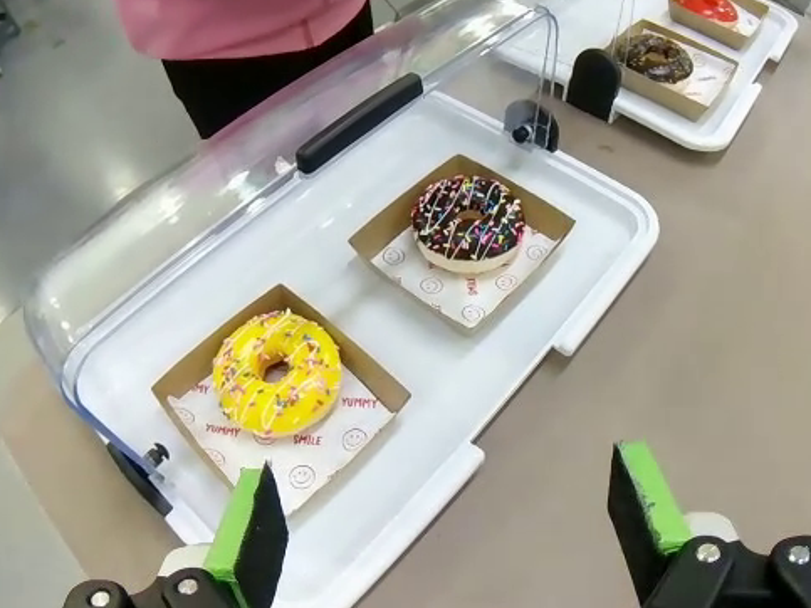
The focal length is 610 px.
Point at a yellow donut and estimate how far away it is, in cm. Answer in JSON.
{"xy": [269, 408], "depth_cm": 39.9}
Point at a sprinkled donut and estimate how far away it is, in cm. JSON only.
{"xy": [467, 215], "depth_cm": 50.4}
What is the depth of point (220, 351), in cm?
43.1
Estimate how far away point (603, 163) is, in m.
0.588
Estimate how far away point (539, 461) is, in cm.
41.4
